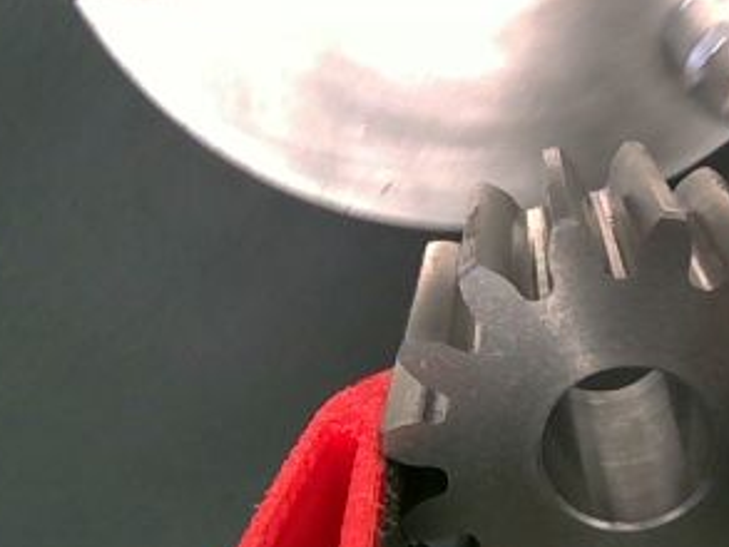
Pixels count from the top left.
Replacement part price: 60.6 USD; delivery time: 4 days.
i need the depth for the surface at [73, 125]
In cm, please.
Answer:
Its depth is about 17.5 centimeters.
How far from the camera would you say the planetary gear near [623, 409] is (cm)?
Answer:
The depth is 9.2 centimeters.
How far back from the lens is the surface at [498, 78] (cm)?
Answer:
The camera is 15.1 centimeters from the surface at [498, 78].
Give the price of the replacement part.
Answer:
60.6 USD
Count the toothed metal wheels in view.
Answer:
One
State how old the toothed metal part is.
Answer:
I can't tell its age from the photo.
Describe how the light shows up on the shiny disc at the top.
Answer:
A bright, washed-out glare
